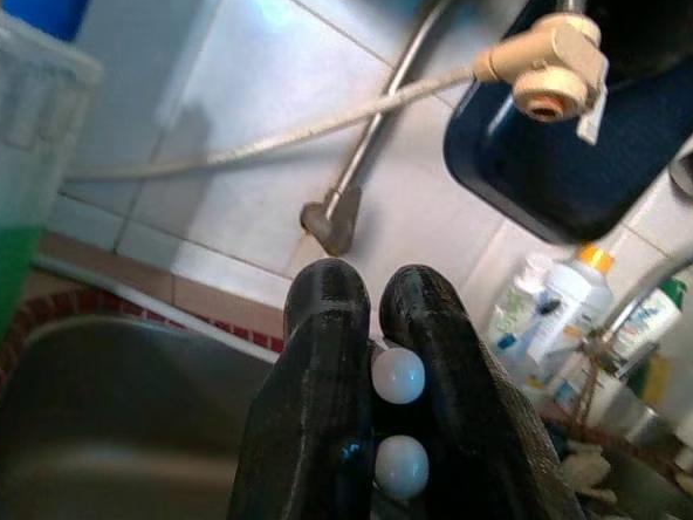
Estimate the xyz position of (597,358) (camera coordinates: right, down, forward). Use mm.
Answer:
(362, 143, 681)

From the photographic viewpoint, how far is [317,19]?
41.6 cm

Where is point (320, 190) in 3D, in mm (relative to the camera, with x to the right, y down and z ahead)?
(-27, -71, 477)

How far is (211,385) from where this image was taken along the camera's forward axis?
41.8 cm

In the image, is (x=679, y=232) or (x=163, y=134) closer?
(x=163, y=134)

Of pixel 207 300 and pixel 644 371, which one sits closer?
pixel 207 300

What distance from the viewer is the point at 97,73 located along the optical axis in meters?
0.229

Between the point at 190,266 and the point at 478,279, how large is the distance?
35.2 centimetres

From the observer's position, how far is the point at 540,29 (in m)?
0.274

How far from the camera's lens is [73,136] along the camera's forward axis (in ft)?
0.759

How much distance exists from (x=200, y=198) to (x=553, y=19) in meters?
0.319

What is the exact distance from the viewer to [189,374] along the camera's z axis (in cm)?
40.6

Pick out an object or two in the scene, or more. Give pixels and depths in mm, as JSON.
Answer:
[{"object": "chopsticks", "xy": [399, 375], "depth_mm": 67}]

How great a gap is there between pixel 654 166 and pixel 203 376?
1.792 feet

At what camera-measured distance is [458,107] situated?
1.567 ft

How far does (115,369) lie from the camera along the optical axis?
376mm

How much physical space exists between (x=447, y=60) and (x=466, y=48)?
0.88 inches
